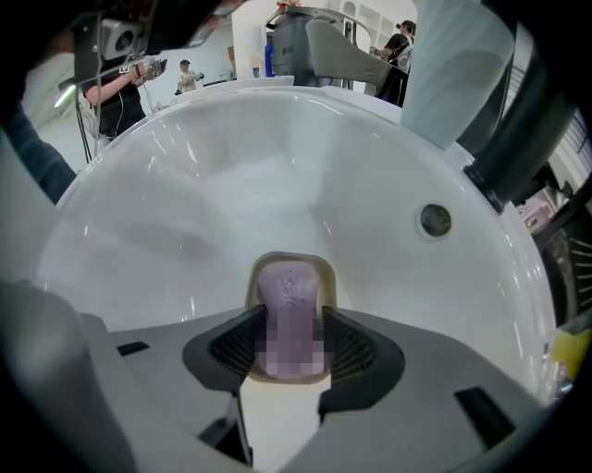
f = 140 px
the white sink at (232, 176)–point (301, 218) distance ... 123mm.
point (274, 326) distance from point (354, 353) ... 64mm.
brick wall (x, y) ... Can't see any brick wall.
